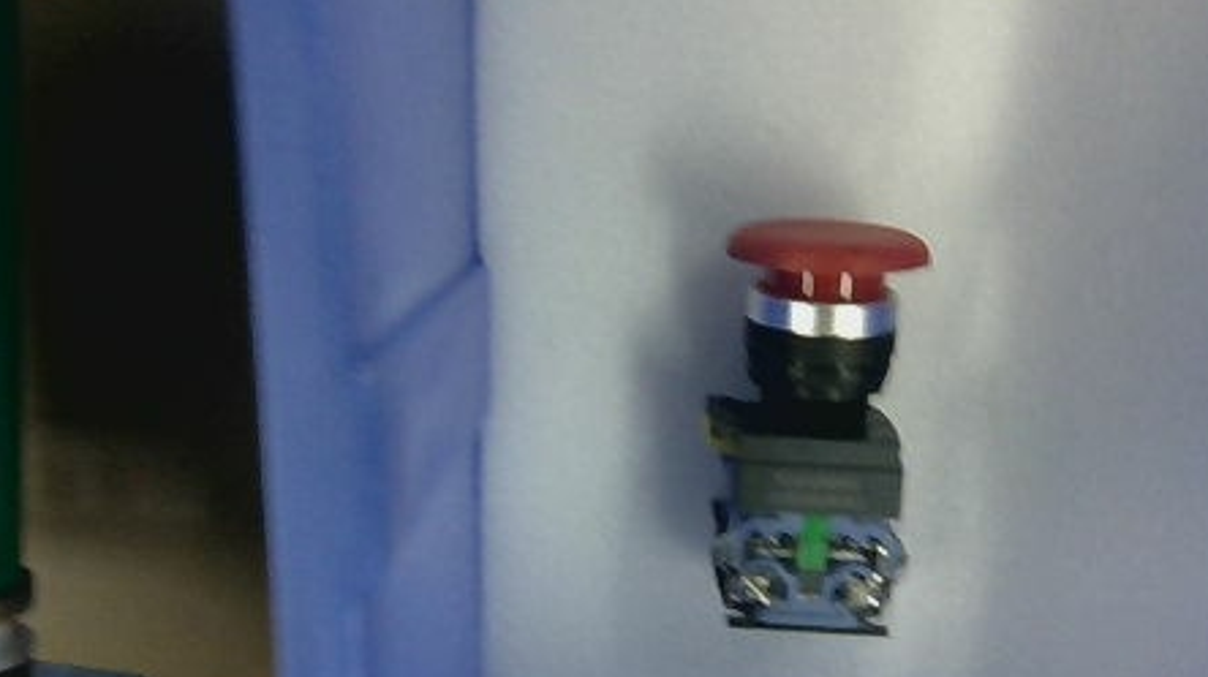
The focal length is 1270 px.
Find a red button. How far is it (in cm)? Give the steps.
Location: (817, 259)
Edges: (729, 254), (917, 268)
Size in pixels = √((917 - 729)² + (268 - 254)²) = 189 px
Physical size ≈ 3.5 cm
Depth = focal length · physical size / size in pixels = 1270 · 3.5 / 189 = 23.5 cm
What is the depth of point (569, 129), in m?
0.261
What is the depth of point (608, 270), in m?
0.268
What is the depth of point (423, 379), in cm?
20.5
